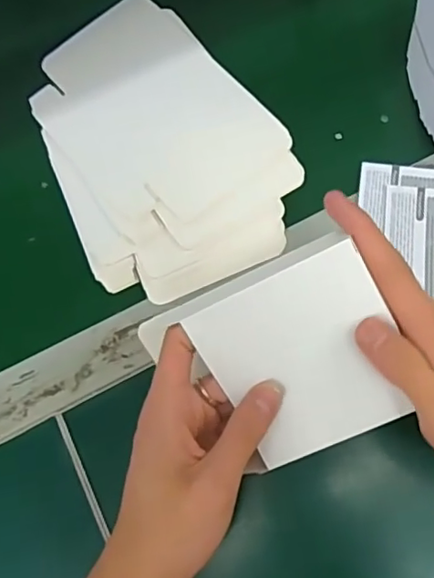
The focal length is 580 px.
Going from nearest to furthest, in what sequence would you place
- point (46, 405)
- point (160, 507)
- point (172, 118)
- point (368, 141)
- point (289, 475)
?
point (160, 507) < point (46, 405) < point (172, 118) < point (289, 475) < point (368, 141)

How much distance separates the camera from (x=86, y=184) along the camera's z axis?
40.2 centimetres

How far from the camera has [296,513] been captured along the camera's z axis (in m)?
0.625

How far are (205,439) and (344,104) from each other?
1.943 feet

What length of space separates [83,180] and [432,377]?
0.263 meters

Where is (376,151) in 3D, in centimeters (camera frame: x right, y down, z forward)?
(21.6, -18.7, 76.9)

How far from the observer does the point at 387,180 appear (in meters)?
0.384

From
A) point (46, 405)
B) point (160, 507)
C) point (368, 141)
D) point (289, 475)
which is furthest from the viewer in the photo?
point (368, 141)

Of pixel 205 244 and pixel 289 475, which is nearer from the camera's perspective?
pixel 205 244

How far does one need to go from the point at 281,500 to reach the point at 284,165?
390 mm

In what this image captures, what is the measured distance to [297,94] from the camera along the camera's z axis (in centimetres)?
77.4

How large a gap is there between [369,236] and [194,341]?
10.7 centimetres

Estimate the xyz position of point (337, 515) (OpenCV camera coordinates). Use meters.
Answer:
(0.133, 0.249, 0.633)

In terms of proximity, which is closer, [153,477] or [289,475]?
[153,477]

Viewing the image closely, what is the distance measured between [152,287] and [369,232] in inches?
6.37

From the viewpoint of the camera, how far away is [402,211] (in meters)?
0.377

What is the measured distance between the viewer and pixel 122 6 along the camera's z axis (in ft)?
1.487

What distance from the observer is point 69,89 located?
1.420 feet

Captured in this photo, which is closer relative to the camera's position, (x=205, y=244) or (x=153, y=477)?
(x=153, y=477)

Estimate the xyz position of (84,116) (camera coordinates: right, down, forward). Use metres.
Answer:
(-0.093, -0.123, 0.415)

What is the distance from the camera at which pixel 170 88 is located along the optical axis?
0.419m

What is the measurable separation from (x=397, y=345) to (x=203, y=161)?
19.5 cm

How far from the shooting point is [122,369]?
0.376 metres
